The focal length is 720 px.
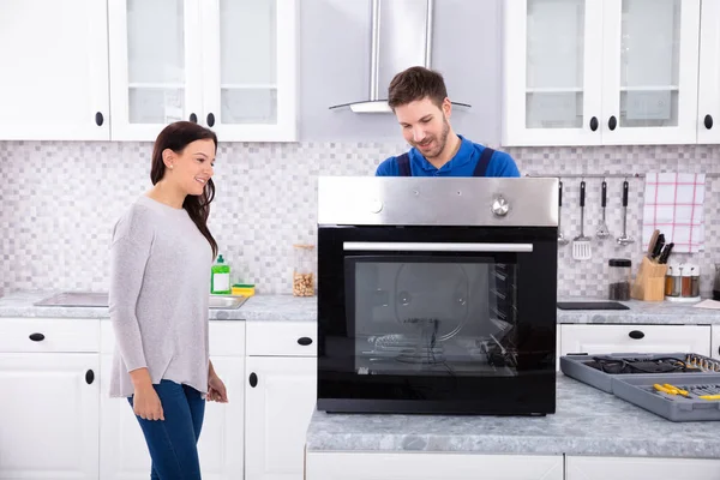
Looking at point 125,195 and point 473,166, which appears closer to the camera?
point 473,166

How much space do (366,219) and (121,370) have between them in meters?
0.88

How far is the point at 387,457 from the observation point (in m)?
1.29

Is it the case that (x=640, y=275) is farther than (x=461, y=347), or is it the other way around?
(x=640, y=275)

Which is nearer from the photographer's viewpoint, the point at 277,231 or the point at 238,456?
the point at 238,456

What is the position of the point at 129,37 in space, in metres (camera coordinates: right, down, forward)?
(-0.98, -0.85, 3.03)

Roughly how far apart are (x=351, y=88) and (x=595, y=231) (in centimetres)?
131

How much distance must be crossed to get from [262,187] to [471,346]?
208 centimetres

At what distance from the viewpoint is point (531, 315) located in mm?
1382

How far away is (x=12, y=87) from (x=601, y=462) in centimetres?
279

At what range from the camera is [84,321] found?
2.79m

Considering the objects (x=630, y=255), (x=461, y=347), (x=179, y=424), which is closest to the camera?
(x=461, y=347)

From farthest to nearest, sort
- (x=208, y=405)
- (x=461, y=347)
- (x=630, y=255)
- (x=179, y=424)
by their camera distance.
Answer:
(x=630, y=255) → (x=208, y=405) → (x=179, y=424) → (x=461, y=347)

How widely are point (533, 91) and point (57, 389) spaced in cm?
228

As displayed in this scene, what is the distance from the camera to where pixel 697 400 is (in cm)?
134

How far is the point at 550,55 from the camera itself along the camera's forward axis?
119 inches

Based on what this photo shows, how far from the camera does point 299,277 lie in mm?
3199

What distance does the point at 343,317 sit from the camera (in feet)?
4.58

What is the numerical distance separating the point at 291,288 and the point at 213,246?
4.33ft

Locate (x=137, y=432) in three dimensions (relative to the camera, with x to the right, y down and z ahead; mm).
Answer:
(-877, 759, 2826)

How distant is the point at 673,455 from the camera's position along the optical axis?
49.3 inches

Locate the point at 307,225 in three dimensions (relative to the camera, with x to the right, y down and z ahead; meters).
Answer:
(-0.24, -0.07, 3.34)

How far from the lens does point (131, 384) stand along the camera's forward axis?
6.08 feet
